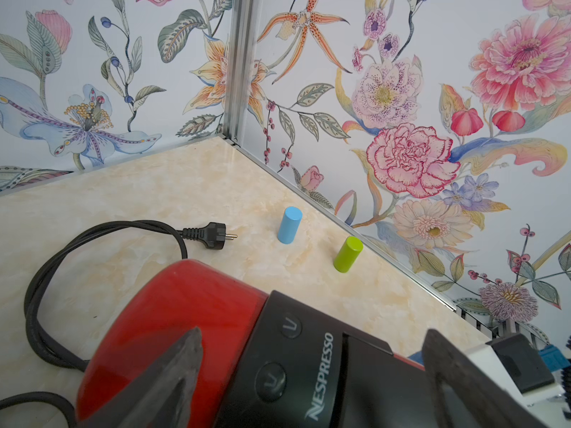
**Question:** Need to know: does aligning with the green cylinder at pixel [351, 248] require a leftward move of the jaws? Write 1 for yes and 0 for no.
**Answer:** 0

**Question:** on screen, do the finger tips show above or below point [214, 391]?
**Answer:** above

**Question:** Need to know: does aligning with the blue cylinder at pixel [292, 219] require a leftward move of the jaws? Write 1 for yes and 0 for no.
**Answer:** 1

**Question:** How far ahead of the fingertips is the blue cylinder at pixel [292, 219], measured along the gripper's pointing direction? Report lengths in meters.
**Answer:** 0.269 meters

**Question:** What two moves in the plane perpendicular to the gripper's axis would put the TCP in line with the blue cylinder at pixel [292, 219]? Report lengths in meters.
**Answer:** left 0.034 meters / down 0.097 meters

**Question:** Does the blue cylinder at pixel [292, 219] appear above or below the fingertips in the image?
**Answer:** above

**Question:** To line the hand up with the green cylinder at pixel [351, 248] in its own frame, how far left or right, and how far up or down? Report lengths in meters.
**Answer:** right 0.060 meters / down 0.137 meters

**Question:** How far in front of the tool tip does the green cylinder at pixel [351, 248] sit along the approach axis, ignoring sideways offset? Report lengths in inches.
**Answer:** 9.9 inches

